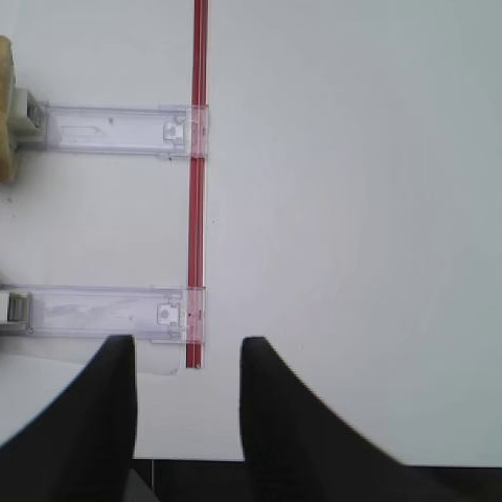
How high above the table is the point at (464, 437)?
About 0.0 cm.
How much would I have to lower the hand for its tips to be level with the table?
About 22.8 cm.
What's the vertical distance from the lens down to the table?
About 35.3 cm.
